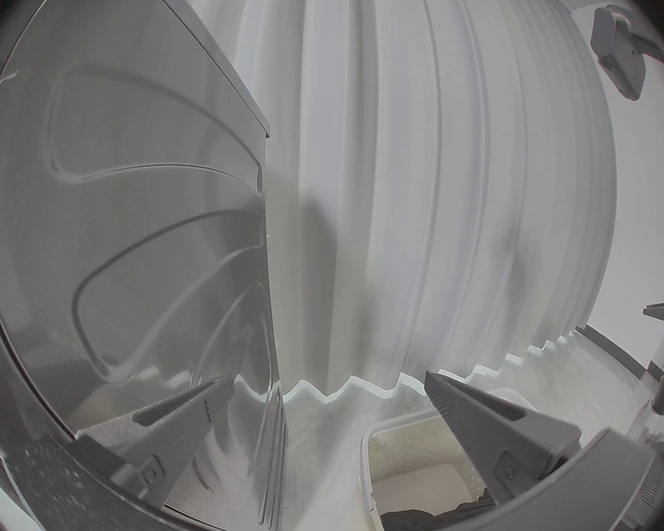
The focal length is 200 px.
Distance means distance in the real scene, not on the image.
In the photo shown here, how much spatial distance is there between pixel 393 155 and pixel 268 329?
21.65 inches

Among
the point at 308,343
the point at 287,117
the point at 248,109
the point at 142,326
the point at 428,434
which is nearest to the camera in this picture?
the point at 142,326

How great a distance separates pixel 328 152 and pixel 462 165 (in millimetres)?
409

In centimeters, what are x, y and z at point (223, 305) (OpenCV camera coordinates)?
(-10.3, 3.8, 17.7)

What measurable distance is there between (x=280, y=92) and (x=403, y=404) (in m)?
1.090

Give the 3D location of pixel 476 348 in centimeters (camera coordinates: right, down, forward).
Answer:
(60.8, 33.8, 70.4)

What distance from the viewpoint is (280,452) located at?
37.1 cm

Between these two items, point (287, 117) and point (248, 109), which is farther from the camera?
point (287, 117)

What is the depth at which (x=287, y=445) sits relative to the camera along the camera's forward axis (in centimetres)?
49.5

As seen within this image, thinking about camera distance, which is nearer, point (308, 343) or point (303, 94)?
point (303, 94)

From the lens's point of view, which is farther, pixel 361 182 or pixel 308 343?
pixel 308 343

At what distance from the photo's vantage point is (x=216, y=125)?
0.463 ft

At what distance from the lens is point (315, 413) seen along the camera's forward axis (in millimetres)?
627

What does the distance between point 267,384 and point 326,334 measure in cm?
29.3

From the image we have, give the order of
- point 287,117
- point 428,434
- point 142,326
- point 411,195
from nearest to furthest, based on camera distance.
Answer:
point 142,326
point 428,434
point 287,117
point 411,195

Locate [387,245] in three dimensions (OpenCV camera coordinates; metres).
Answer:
(0.167, -0.061, 0.599)

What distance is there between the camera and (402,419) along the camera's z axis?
0.299 m

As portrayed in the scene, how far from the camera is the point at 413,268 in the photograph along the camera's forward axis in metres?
0.573

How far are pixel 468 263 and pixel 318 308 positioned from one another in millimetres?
491

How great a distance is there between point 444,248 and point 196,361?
27.04 inches

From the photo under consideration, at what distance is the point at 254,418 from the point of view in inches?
9.02

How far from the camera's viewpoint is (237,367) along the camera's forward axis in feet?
0.646

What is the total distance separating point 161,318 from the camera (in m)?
0.090
